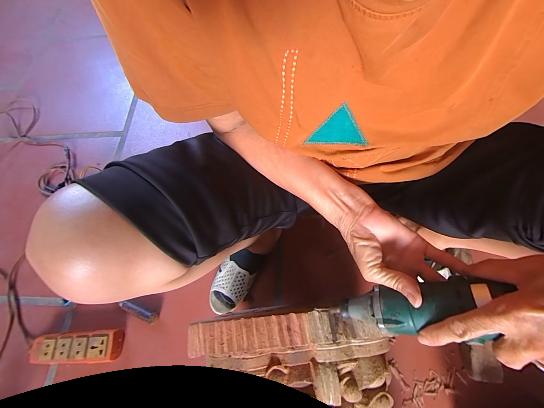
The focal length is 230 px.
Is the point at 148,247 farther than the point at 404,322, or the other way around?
the point at 404,322

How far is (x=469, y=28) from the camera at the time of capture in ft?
0.52

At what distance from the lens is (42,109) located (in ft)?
2.90

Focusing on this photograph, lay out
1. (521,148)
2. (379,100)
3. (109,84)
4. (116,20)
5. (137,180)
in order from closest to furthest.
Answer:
(116,20)
(137,180)
(379,100)
(521,148)
(109,84)

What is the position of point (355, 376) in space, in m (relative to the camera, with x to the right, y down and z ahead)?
(0.112, 0.232, 0.315)

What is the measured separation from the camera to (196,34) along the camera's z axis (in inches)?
6.36

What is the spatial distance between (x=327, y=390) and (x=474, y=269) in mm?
229

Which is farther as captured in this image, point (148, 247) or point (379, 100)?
point (379, 100)

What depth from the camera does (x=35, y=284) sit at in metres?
0.63

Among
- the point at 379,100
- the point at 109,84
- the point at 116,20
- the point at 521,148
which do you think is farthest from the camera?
the point at 109,84

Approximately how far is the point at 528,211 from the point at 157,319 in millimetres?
675

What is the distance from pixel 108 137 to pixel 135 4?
781 millimetres

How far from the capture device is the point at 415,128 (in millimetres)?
240

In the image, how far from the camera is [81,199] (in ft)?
0.59

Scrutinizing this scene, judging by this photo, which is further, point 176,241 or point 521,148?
point 521,148

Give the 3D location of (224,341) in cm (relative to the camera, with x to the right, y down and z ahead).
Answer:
(-6.7, 19.3, 32.9)

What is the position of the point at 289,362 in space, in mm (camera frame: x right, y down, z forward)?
(23, 215, 318)

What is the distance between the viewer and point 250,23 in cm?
15.5

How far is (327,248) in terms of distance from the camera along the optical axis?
0.57 m

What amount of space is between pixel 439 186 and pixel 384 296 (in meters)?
0.19

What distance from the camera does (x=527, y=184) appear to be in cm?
25.5

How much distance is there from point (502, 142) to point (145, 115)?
902mm

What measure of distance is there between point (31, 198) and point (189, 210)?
101.6 centimetres
